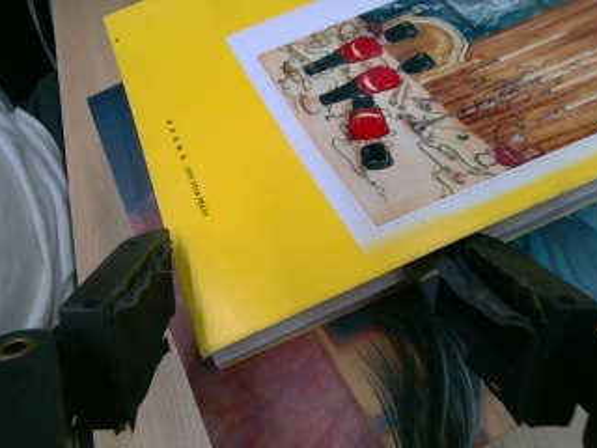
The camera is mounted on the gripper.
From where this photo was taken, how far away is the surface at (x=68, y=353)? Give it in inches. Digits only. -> 2.2
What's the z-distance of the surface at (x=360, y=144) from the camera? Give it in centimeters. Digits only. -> 11.1
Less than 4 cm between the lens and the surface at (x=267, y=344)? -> No.
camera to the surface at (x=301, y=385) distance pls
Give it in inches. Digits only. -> 3.9
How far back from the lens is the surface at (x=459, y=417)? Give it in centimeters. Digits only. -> 9.5
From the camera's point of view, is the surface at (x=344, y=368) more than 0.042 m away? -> Yes.
